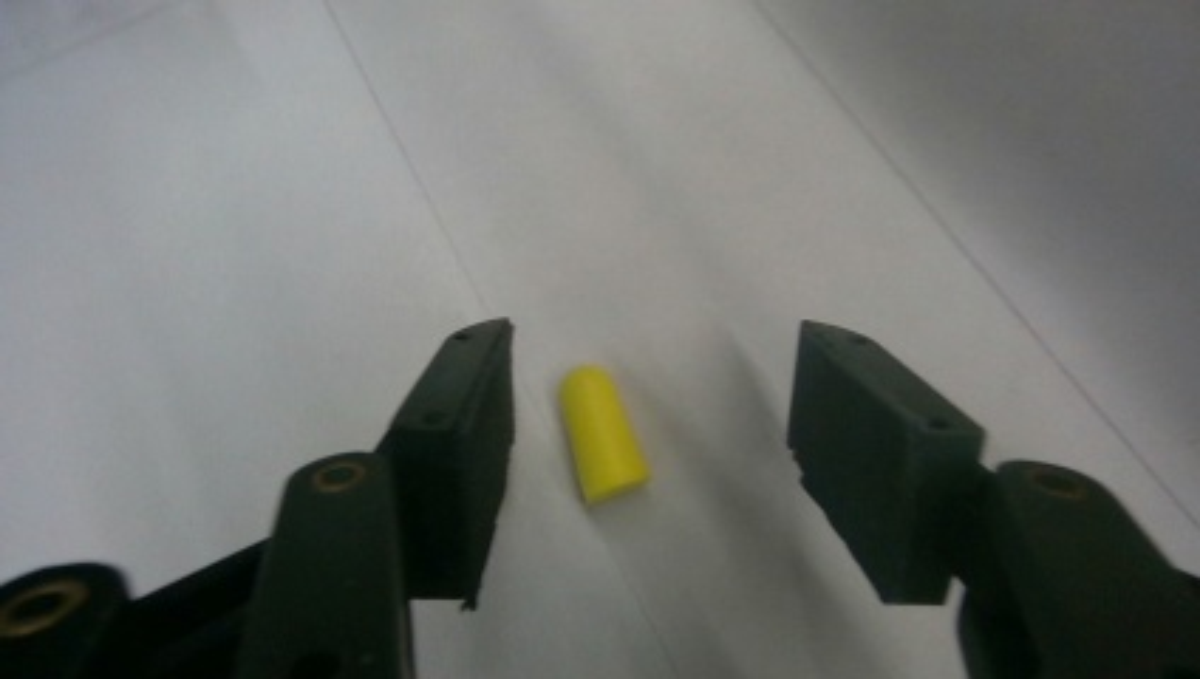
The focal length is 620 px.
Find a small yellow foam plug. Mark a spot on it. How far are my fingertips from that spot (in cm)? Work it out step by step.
Where the fingertips would meet: pixel (647, 374), depth ≈ 11.2 cm
Small yellow foam plug: pixel (609, 462), depth ≈ 10.6 cm
Ahead = object depth - fingertip depth = 10.6 - 11.2 = -0.6 cm
Right of the fingertips ≈ -0.7 cm
Down from the fingertips ≈ 1.5 cm
Straight-line distance = √(ahead² + right² + down²) = √((-0.6)² + (-0.7)² + 1.5²) = 1.8 cm
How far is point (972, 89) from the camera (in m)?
0.139
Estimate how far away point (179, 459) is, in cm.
12.4
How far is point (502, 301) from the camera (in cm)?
13.1
